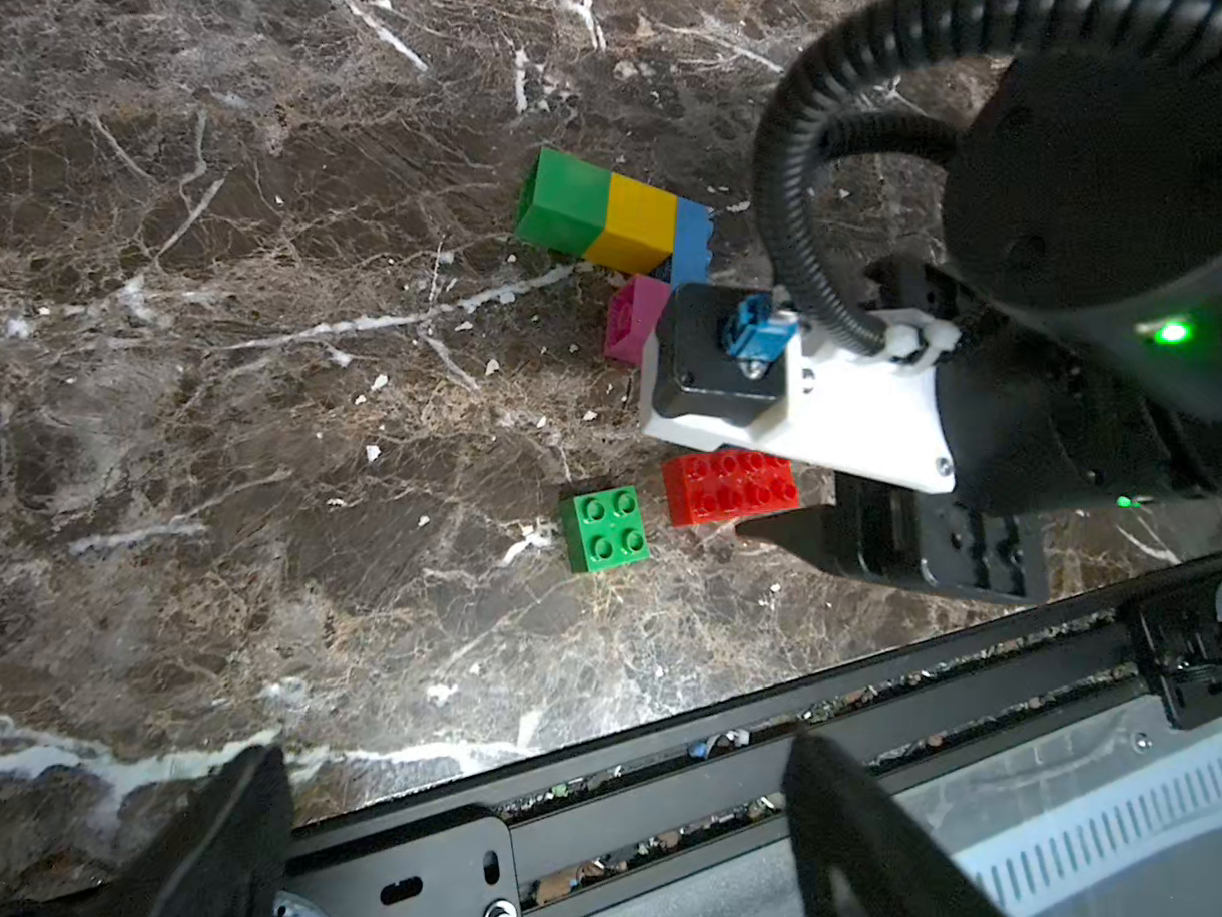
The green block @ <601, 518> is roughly 3.7 centimetres across.
